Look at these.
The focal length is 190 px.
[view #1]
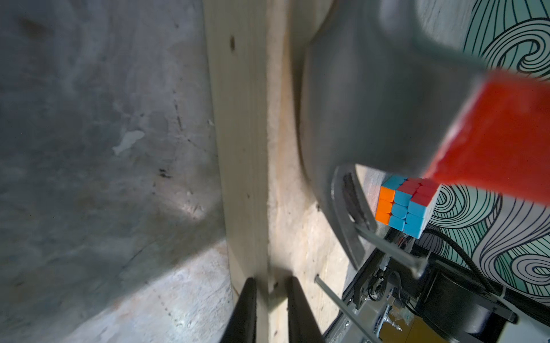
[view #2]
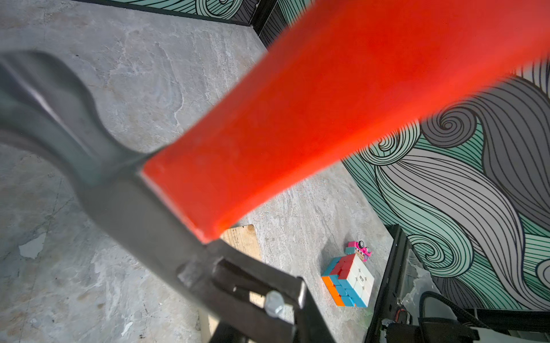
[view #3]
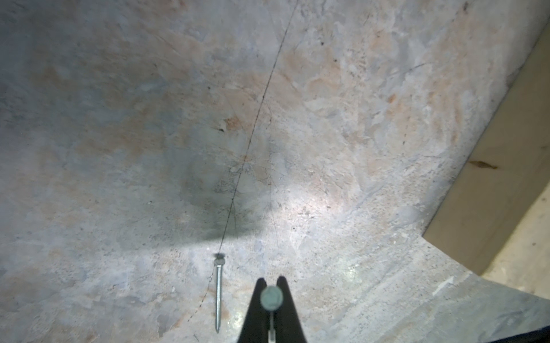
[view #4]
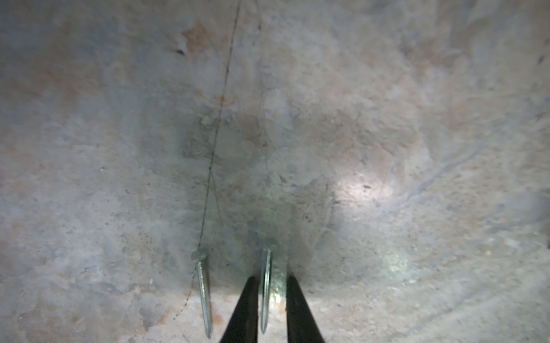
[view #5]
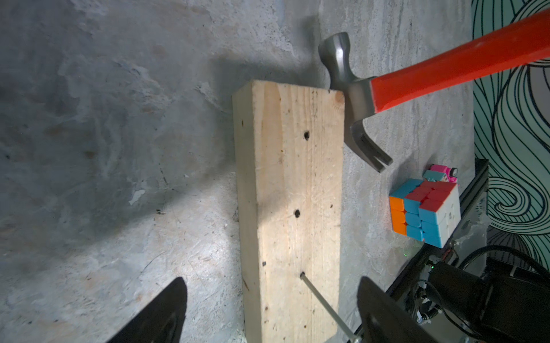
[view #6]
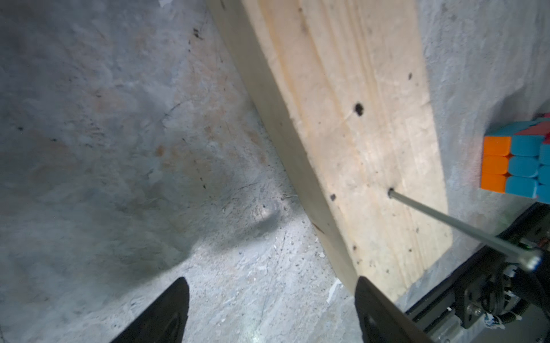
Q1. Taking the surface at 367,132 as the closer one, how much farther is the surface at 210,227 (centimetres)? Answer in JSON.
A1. {"result_cm": 2.3}

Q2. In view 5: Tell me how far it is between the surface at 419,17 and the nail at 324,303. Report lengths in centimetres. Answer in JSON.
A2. {"result_cm": 33.5}

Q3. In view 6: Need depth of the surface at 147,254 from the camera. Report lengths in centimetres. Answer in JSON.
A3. {"result_cm": 10.5}

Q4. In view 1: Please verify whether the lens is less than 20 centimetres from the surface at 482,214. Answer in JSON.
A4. {"result": false}

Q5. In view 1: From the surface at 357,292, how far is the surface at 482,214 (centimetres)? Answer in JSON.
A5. {"result_cm": 43.7}

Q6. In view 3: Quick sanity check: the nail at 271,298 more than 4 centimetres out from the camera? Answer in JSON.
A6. {"result": true}

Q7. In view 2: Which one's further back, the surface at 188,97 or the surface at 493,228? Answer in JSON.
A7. {"result": "surface at 493,228"}

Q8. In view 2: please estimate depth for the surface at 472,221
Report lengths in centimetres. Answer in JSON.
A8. {"result_cm": 48.1}

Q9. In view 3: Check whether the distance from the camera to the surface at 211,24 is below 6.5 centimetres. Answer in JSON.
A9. {"result": false}

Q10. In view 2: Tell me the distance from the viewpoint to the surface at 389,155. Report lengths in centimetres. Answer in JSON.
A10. {"result_cm": 53.9}

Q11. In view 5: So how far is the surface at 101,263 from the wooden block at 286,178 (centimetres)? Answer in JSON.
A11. {"result_cm": 12.7}

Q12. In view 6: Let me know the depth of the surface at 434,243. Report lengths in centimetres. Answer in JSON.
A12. {"result_cm": 12.9}

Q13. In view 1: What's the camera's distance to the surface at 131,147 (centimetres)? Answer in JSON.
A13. {"result_cm": 7.0}

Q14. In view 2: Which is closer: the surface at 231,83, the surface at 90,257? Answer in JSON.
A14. {"result": "surface at 90,257"}

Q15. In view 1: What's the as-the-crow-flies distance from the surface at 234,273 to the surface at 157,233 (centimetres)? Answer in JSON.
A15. {"result_cm": 5.0}

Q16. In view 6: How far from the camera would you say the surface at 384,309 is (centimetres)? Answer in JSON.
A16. {"result_cm": 7.1}

